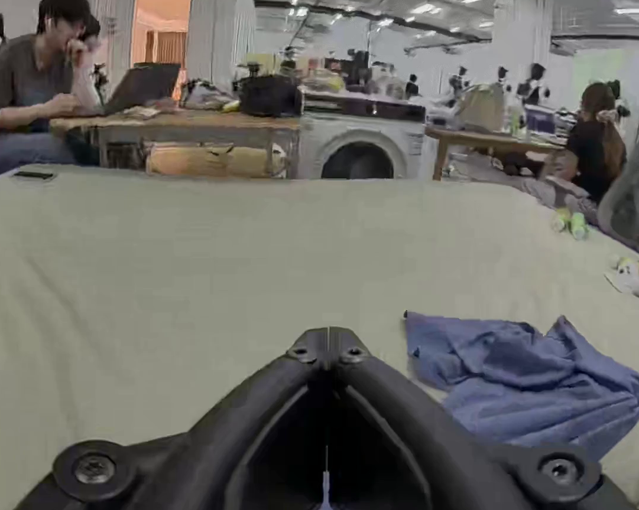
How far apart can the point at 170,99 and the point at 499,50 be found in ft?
21.679

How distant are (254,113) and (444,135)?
0.869 metres

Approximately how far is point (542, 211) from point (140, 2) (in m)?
6.617

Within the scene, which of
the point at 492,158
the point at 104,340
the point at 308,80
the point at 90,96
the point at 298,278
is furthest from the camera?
the point at 492,158

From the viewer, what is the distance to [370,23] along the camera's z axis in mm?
6790

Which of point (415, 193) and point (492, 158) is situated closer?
point (415, 193)

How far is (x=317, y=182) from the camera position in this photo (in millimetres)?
1107

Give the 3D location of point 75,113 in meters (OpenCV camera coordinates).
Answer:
(-0.931, -0.483, 0.974)

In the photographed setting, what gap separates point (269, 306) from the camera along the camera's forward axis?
503mm

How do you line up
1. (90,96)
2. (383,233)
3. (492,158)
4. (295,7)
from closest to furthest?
(383,233), (90,96), (492,158), (295,7)

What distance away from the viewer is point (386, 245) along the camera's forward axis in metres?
0.728

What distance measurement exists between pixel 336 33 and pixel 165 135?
755.3 centimetres

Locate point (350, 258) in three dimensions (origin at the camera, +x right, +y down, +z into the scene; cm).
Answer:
(6.1, 0.7, 65.8)

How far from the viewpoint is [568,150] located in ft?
4.365

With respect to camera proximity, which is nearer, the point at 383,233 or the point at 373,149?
the point at 383,233

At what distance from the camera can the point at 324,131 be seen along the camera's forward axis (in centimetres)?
135.5

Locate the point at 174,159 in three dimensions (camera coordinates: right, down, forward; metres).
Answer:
(-0.756, -0.469, 1.591)

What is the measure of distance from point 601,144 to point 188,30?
6.184 m

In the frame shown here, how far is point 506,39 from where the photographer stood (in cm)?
491.0

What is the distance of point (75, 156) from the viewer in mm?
1044

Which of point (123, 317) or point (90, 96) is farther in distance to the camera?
point (90, 96)

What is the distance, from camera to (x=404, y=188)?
3.696ft

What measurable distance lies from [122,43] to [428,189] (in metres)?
6.172
